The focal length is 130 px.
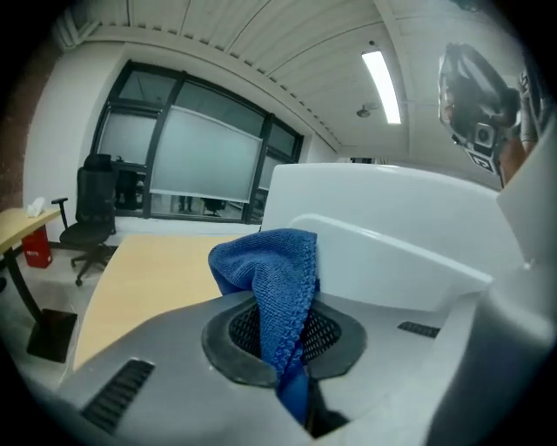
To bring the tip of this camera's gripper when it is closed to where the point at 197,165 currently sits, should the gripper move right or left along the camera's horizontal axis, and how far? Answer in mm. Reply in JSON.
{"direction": "left", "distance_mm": 1299}

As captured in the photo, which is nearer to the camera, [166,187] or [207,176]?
[166,187]

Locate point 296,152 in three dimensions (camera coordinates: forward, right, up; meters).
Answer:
(2.941, 0.387, 1.695)

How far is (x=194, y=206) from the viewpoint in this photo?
6.399 ft

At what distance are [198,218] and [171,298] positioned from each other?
2.138 meters

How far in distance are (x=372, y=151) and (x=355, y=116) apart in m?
1.252

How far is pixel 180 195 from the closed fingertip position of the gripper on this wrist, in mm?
2315

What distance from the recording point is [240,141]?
207.4cm

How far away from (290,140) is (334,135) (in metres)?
1.233

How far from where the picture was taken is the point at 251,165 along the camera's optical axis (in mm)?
2366

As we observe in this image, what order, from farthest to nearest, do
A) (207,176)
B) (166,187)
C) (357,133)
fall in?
(357,133)
(207,176)
(166,187)

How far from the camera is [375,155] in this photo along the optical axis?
8.961ft

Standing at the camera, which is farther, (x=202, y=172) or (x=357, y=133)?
(x=357, y=133)

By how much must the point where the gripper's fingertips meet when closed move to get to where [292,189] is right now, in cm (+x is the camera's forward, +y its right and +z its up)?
(1.3, 0.4, 8.5)

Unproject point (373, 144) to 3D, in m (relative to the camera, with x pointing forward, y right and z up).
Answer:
(2.639, 2.376, 1.986)

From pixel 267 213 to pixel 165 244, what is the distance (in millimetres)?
489

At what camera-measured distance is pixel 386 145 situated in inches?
94.99

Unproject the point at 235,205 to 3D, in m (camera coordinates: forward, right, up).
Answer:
(2.430, -0.859, 0.326)

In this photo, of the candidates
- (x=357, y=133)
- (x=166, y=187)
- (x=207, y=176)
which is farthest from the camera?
(x=357, y=133)

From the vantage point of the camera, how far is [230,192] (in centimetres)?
224.6

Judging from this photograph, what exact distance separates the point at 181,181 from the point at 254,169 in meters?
1.312

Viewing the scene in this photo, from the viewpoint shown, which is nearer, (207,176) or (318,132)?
(207,176)

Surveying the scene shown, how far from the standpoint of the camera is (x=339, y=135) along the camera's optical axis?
2.846 meters

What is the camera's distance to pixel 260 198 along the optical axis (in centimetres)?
270.1

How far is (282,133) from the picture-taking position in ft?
8.611

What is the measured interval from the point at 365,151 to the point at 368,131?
2.321ft

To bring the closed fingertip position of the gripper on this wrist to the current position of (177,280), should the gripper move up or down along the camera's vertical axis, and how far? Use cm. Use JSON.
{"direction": "down", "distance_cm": 9.1}
